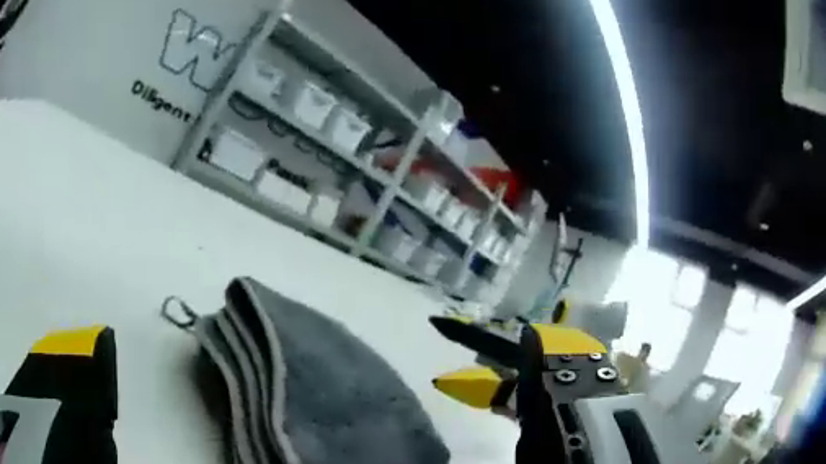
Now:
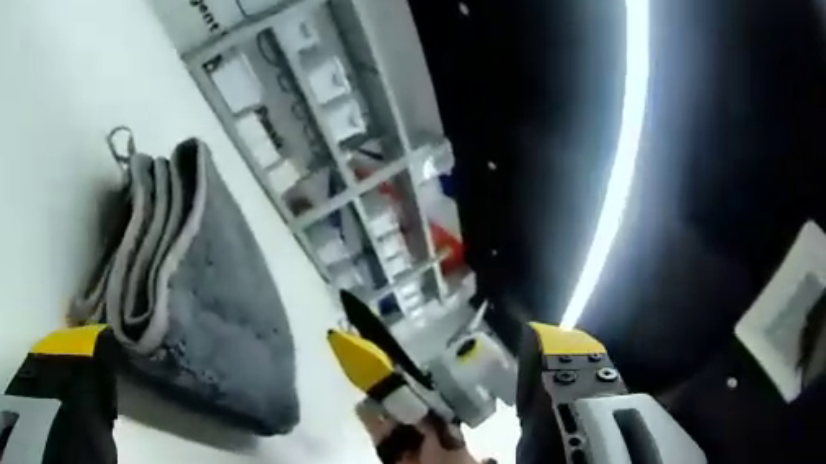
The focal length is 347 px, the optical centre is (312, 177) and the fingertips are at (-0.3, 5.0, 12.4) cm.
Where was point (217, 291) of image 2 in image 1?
[331, 406]
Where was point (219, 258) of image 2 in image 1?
[318, 378]
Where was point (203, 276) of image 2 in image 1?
[313, 404]
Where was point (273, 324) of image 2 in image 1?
[389, 395]
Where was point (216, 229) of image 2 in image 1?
[300, 356]
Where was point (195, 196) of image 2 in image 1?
[267, 339]
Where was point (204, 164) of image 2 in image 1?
[259, 299]
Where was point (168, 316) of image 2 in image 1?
[299, 457]
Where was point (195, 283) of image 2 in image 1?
[309, 413]
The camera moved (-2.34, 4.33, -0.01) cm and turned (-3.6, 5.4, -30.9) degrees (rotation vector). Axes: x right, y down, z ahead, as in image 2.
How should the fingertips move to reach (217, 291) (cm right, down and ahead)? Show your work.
In image 1: (331, 406)
Lens distortion: too large to triangulate
Depth by eye ≈ 18.3 cm
Right of the camera ≈ -5.4 cm
Down from the camera ≈ 6.4 cm
Offset = (right, down, depth) - fingertips = (-5.4, 6.4, 18.3) - (-0.3, 5.0, 12.4) = (-5.1, 1.4, 5.9) cm
Would closing now pinch that exact spot? no
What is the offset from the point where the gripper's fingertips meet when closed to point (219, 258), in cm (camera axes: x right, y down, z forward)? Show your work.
In image 1: (318, 378)
Lens distortion: too large to triangulate
Depth by eye ≈ 19.9 cm
Right of the camera ≈ -5.6 cm
Down from the camera ≈ 4.9 cm
Offset = (right, down, depth) - fingertips = (-5.6, 4.9, 19.9) - (-0.3, 5.0, 12.4) = (-5.3, -0.1, 7.5) cm
Would closing now pinch that exact spot? no
